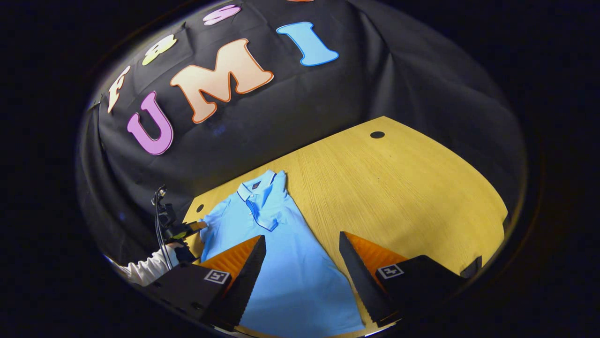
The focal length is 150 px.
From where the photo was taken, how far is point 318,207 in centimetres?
35.8

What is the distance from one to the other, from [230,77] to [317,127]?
42.0 centimetres

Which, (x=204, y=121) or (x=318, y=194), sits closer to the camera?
(x=318, y=194)

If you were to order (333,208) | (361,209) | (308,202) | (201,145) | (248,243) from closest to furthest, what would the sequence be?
(248,243), (361,209), (333,208), (308,202), (201,145)

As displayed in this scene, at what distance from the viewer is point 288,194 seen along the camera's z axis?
1.412 feet

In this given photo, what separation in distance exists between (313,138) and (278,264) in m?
0.54

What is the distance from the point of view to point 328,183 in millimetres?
409

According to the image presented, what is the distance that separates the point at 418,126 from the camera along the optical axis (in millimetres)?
691

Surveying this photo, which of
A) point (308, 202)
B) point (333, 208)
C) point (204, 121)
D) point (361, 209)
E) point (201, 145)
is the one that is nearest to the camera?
point (361, 209)

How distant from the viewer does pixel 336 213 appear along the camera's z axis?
325 millimetres

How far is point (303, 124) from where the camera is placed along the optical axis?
57.4cm

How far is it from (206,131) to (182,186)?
0.37 m

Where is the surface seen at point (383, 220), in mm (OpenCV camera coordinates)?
(171, 112, 261)

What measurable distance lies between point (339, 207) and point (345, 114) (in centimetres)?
46.0

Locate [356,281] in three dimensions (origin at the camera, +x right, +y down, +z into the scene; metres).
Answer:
(0.043, 0.095, 0.080)

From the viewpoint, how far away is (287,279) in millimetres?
232

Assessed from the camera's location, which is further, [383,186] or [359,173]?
[359,173]

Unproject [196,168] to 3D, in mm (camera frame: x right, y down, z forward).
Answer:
(-481, -24, 571)

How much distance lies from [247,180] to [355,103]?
592 millimetres

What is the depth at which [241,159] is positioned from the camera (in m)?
0.61

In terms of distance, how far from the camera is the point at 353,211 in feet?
1.02

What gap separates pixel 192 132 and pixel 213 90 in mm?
209

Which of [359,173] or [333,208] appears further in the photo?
[359,173]
